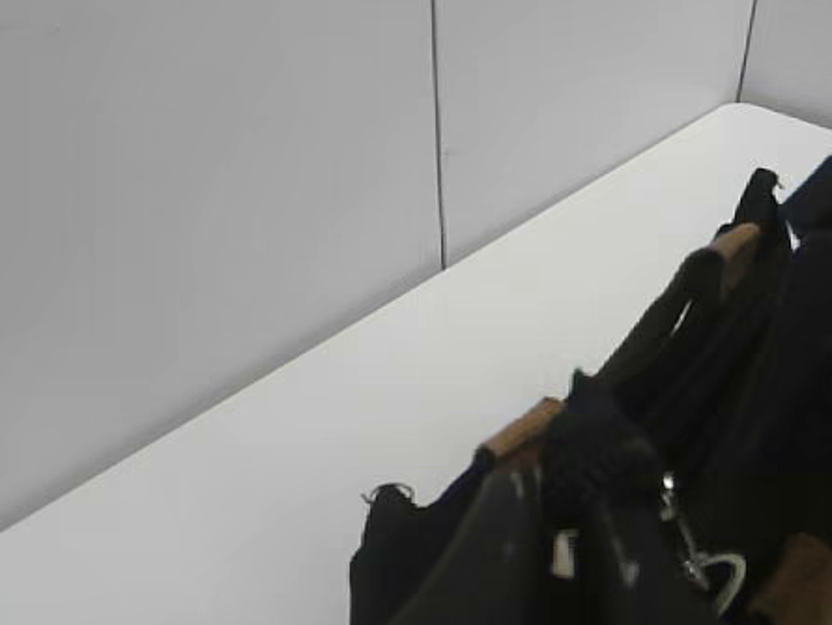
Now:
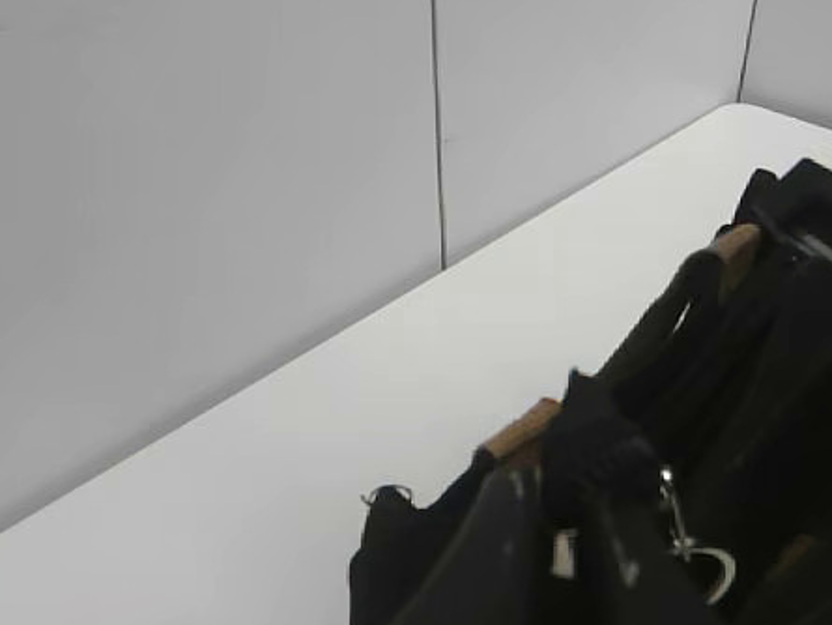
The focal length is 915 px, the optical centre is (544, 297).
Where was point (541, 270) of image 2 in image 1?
[540, 270]
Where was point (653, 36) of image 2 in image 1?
[653, 36]
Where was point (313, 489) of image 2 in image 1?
[312, 489]
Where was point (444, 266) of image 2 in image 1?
[443, 266]
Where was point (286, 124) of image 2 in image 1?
[285, 124]
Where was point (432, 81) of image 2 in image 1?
[432, 81]
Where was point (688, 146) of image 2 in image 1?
[688, 146]
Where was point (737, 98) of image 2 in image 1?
[737, 98]
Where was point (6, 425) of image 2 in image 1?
[5, 425]
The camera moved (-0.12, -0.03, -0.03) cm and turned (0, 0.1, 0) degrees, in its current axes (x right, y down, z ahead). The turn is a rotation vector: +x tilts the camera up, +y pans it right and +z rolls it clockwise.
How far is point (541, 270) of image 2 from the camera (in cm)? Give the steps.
Match in image 1: (540, 270)
Lens distortion: small
Without the rotation = (540, 270) rotated by (0, -0.1, 0) degrees = (538, 270)
Disparity in x = 538 - 541 = -3 px, too small to triangulate
Depth by eye ≈ 62.0 cm
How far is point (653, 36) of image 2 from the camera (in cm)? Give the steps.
Match in image 1: (653, 36)
Lens distortion: small
Without the rotation = (653, 36) rotated by (0, -0.1, 0) degrees = (651, 36)
Disparity in x = 651 - 653 = -2 px, too small to triangulate
Depth by eye ≈ 73.9 cm
